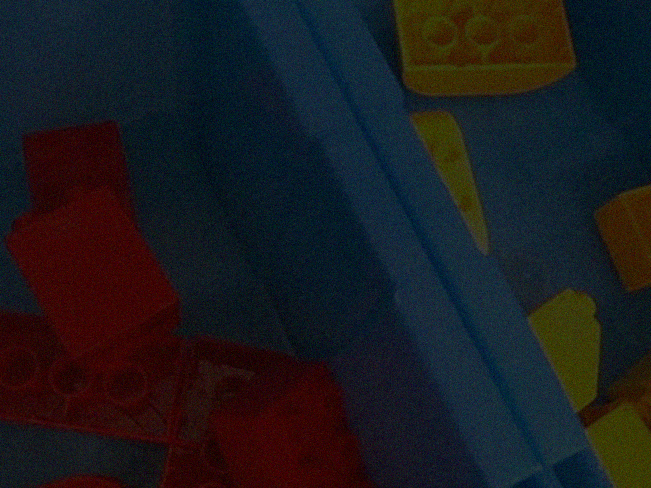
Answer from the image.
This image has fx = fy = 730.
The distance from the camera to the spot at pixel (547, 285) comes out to 268 mm.
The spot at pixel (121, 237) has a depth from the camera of 191 mm.
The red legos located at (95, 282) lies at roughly 187 mm from the camera.
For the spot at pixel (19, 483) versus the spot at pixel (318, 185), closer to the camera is the spot at pixel (318, 185).
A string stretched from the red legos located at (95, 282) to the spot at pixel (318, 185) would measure 68 mm.
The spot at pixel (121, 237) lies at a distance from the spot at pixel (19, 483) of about 91 mm.
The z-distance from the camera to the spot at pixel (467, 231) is 149 mm.
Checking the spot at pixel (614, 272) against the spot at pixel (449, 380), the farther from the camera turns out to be the spot at pixel (614, 272).
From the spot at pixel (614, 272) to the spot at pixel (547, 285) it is 27 mm.
